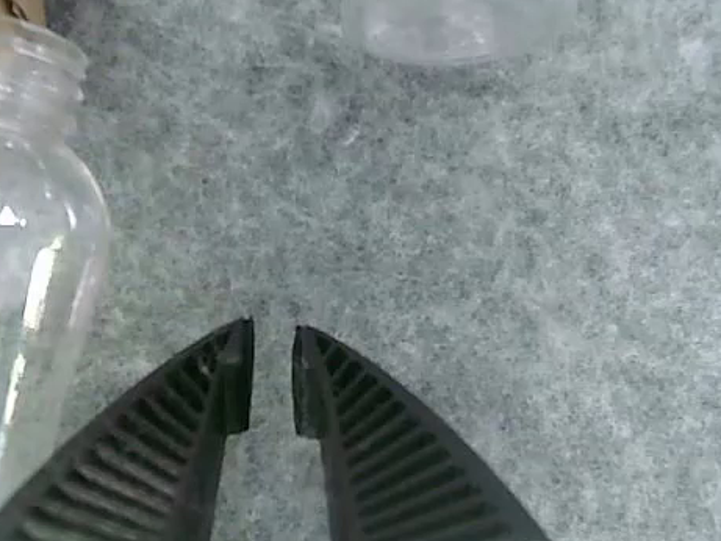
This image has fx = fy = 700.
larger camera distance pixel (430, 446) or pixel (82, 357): pixel (82, 357)
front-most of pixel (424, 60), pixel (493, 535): pixel (493, 535)
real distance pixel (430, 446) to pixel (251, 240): 2.3 in
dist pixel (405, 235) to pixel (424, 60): 1.5 in
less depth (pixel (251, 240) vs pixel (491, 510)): pixel (491, 510)
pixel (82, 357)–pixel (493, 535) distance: 3.2 in
